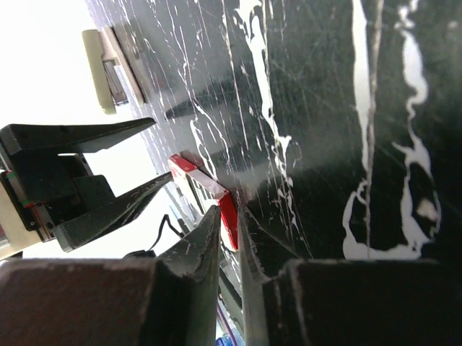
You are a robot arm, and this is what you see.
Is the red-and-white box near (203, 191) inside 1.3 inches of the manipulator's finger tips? No
